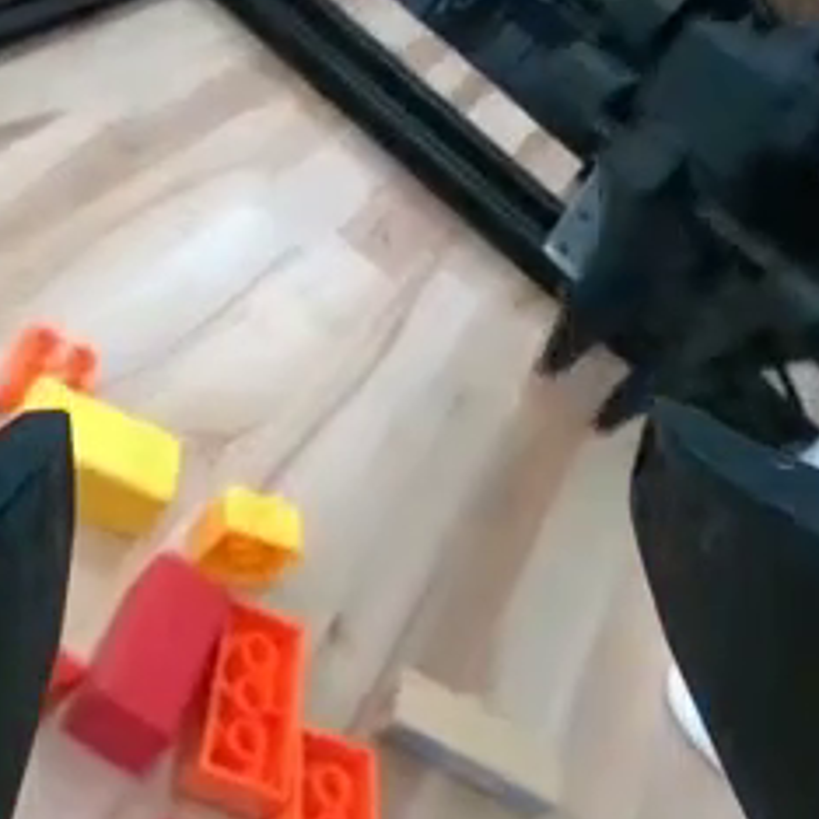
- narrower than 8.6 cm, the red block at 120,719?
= Yep
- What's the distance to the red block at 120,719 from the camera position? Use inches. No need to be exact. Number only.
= 14
